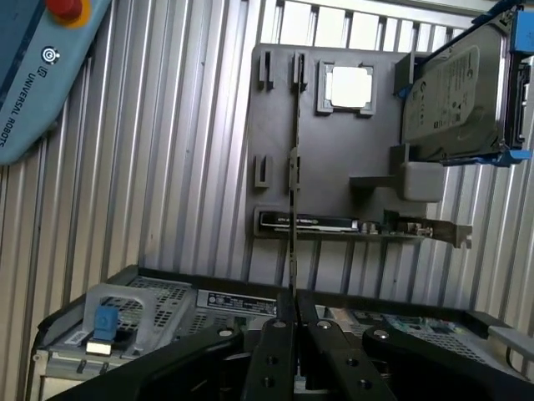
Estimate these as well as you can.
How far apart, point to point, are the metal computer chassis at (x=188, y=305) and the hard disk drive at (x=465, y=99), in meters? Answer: Going straight from the metal computer chassis at (x=188, y=305) to the hard disk drive at (x=465, y=99) covers 0.30 m.
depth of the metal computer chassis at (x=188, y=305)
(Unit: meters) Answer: The metal computer chassis at (x=188, y=305) has a depth from the camera of 0.31 m.
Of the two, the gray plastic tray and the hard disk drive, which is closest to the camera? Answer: From the camera's viewpoint, the closer of the gray plastic tray and the hard disk drive is the hard disk drive.
